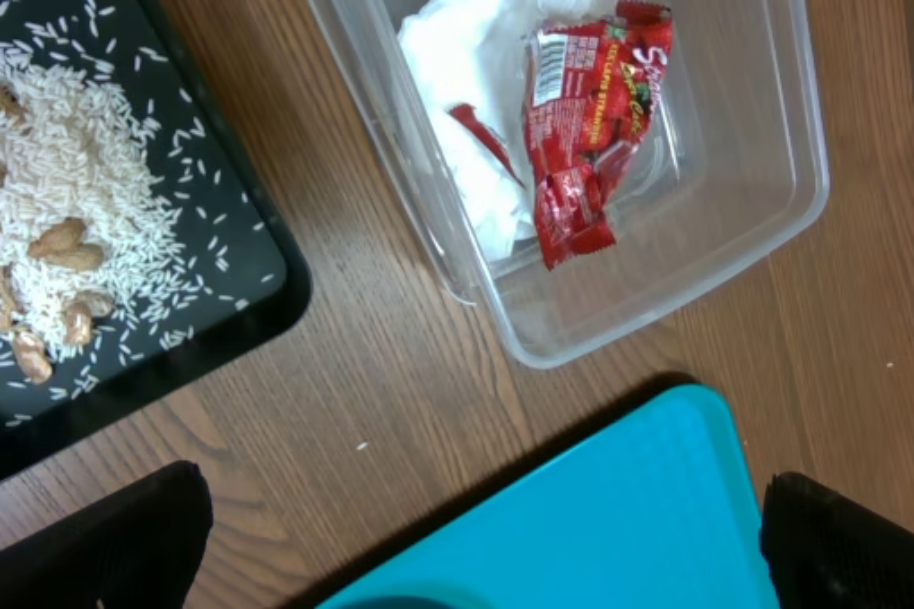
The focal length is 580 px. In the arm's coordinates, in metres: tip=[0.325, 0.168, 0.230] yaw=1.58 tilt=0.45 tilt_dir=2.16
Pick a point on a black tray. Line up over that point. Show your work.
Black tray: pixel (22, 421)
Where the gripper would land: (321, 262)
Gap right in the image ≈ -0.142 m
Gap up in the image ≈ -0.069 m
Image right, in the arm's axes = (cos(yaw), sin(yaw)) = (cos(1.58), sin(1.58)) = (-0.009, 1.000)
Image up, in the arm's axes = (-sin(yaw), cos(yaw)) = (-1.000, -0.009)
Move = gap right × image right + gap up × image up = -0.142 × (-0.009, 1.000) + (-0.069) × (-1.000, -0.009) = (0.070, -0.141) m
New position = tip + move = (0.325, 0.168) + (0.070, -0.141) = (0.395, 0.027) m
Distance to move = √(0.070² + (-0.141)²) = 0.157 m
Lined up before the move (within 0.02 m)? 0.157 ≥ 0.02, so no
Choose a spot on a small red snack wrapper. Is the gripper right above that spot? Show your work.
Small red snack wrapper: pixel (599, 61)
Where the gripper would land: (321, 262)
Gap right in the image ≈ 0.121 m
Gap up in the image ≈ 0.099 m
Image right, in the arm's axes = (cos(yaw), sin(yaw)) = (cos(1.58), sin(1.58)) = (-0.009, 1.000)
Image up, in the arm's axes = (-sin(yaw), cos(yaw)) = (-1.000, -0.009)
Move = gap right × image right + gap up × image up = 0.121 × (-0.009, 1.000) + 0.099 × (-1.000, -0.009) = (-0.100, 0.120) m
New position = tip + move = (0.325, 0.168) + (-0.100, 0.120) = (0.225, 0.288) m
Distance to move = √((-0.100)² + 0.120²) = 0.156 m
Lined up (within 0.02 m)? 0.156 ≥ 0.02, so no
